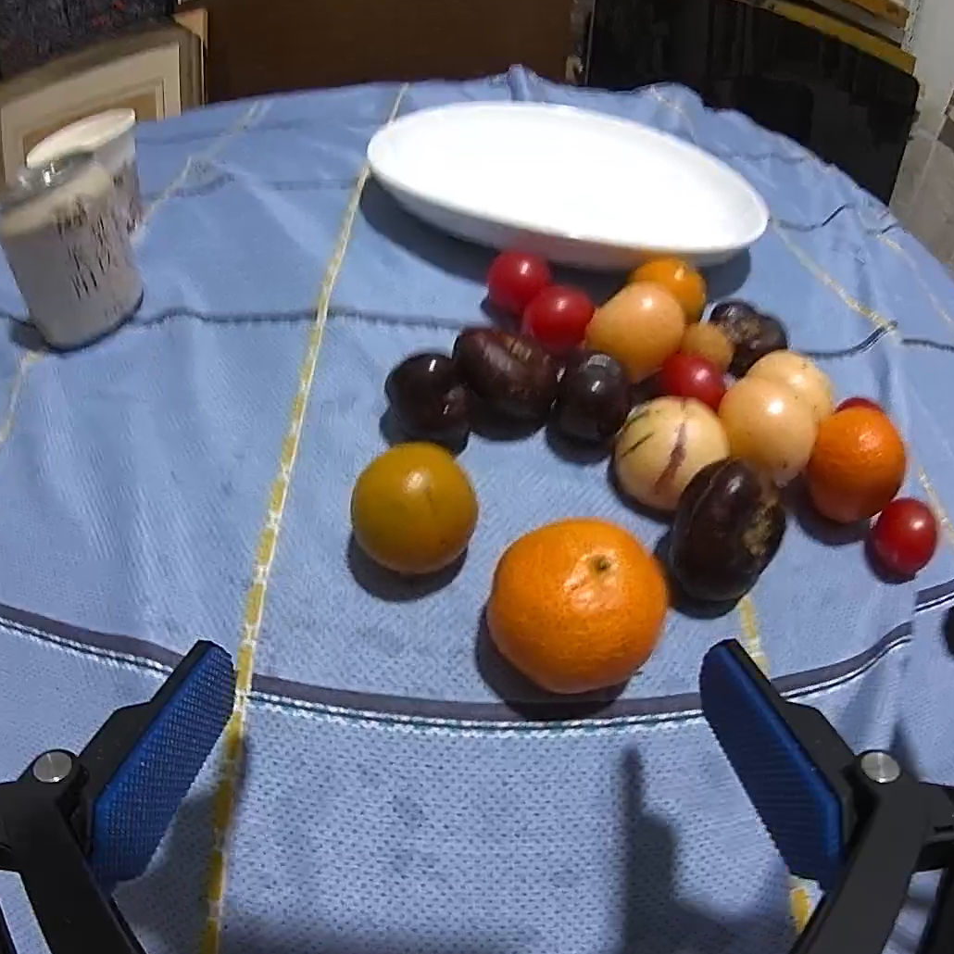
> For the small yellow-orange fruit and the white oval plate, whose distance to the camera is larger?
white oval plate
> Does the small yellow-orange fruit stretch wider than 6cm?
no
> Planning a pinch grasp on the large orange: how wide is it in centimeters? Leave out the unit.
4.5
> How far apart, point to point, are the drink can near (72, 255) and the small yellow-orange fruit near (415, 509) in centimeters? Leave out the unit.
20.8
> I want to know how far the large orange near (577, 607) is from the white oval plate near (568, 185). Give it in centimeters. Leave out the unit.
32.5
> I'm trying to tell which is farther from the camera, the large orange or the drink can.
drink can
